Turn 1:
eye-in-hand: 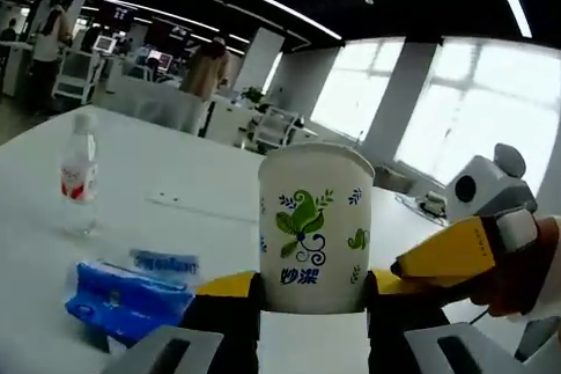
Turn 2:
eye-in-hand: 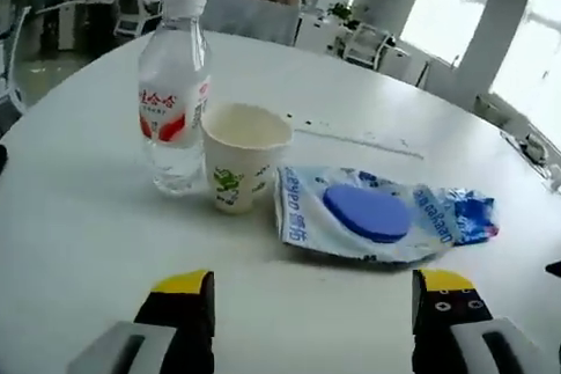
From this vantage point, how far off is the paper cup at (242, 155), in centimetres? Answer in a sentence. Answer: I'd say 17 centimeters.
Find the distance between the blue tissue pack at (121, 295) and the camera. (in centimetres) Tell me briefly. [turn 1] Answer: 16 centimeters from the camera.
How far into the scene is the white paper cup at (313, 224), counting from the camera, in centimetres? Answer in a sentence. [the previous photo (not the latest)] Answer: I'd estimate 9 centimeters.
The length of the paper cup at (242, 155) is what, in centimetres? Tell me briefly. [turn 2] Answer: 10 centimeters end to end.
